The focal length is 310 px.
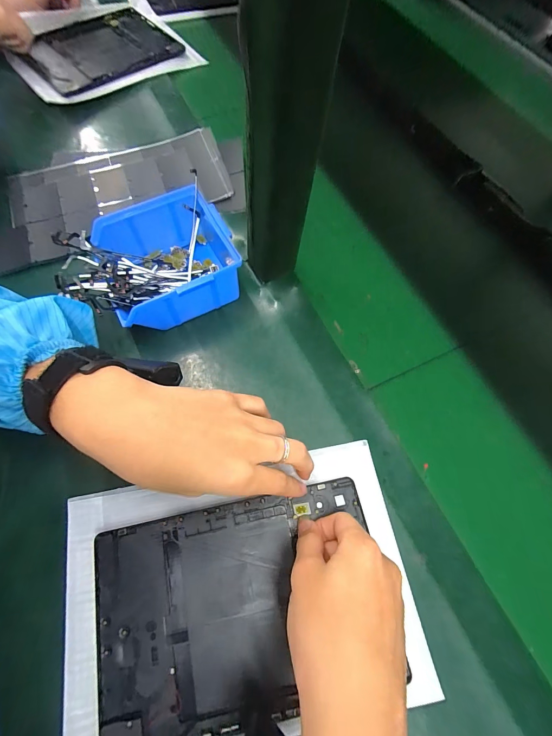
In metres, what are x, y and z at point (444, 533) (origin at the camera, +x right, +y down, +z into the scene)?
(0.151, 0.151, 0.288)

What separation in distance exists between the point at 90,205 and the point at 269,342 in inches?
12.22

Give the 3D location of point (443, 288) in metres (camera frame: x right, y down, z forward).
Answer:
(0.258, -0.121, 0.507)

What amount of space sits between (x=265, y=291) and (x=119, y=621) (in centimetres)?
34.2

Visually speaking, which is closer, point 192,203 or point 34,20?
point 192,203

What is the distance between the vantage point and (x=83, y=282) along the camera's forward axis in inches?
12.14

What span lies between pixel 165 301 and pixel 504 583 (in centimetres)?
40.5

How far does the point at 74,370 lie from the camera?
0.203m

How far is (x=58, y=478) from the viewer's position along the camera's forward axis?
313 mm

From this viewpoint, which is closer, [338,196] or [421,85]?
[338,196]

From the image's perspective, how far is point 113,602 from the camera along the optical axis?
0.808 ft

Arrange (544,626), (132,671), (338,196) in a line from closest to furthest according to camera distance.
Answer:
(132,671) < (544,626) < (338,196)

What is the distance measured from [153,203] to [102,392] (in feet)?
0.819

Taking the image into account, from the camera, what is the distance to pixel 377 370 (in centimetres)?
35.7

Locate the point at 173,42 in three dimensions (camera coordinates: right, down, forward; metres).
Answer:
(-0.186, -0.580, 0.572)

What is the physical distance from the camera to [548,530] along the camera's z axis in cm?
31.6

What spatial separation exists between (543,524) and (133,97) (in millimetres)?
772

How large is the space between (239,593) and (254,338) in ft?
0.810

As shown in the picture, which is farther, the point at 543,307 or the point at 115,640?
the point at 543,307

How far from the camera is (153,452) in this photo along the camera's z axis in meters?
0.193

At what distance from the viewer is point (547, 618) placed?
292 millimetres

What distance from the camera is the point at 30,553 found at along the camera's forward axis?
279 mm

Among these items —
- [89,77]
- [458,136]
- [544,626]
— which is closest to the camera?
[544,626]
